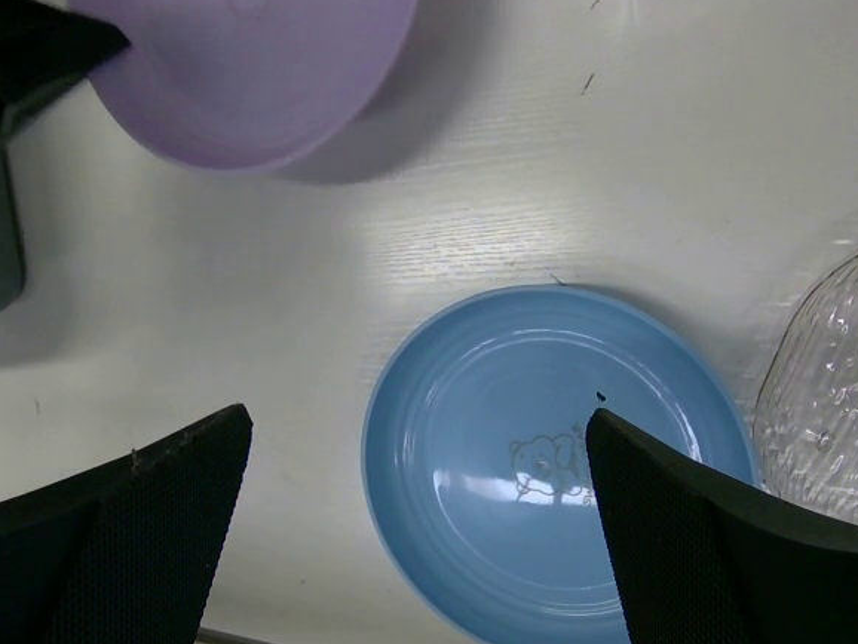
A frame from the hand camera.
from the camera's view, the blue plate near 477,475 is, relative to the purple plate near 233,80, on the right.
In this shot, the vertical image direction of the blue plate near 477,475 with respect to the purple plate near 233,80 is down.
